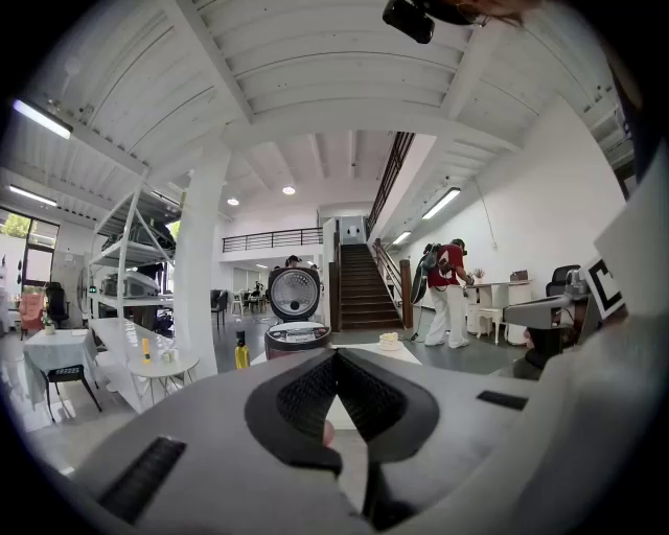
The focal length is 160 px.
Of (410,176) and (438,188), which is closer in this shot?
(410,176)

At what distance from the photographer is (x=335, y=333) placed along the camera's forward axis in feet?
8.845

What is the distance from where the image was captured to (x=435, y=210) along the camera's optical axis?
9.159 feet

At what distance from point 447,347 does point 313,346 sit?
216.7 centimetres

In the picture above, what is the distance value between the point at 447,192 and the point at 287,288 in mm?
2917

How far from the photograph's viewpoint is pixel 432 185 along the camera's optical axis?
249.4 cm

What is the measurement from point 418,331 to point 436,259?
140.8cm

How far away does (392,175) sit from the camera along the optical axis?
3.217 metres

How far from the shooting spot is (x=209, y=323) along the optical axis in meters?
1.127

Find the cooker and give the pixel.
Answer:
[295,319]

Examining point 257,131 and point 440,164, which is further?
point 440,164

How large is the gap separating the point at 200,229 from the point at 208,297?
1.994 ft

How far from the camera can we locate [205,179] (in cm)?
113.4

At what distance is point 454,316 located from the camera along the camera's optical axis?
168.3 cm

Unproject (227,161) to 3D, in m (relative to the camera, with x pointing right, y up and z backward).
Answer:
(-1.192, 1.173, -1.328)

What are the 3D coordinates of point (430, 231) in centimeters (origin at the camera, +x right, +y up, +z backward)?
(261.8, 101.7, -393.9)

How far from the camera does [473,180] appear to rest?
2.123m

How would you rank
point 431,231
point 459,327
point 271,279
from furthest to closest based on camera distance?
point 431,231
point 459,327
point 271,279
